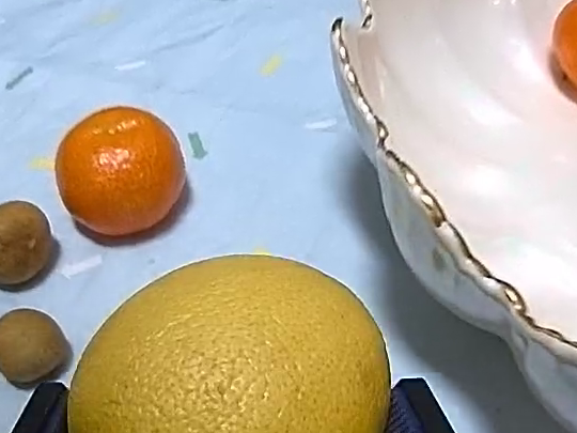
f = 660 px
Which object is larger in real-world size, the large yellow citrus or the brown fruit at x=15, y=242?
the large yellow citrus
The large yellow citrus: which way does the white scalloped bowl at x=519, y=194 have to move to get there, right or left?
left
Find the large yellow citrus in the image. Is the brown fruit at x=15, y=242 to the right or left of it?
left
quick one: in the image, would the white scalloped bowl at x=519, y=194 go down or up to get to the large yellow citrus?
down
The brown fruit at x=15, y=242 stays put; if you carried the small orange fruit at x=115, y=165 there, would you move it right or left across the image?
left
With respect to the large yellow citrus, where is the brown fruit at x=15, y=242 in depth from the camera: farther or closer?
farther
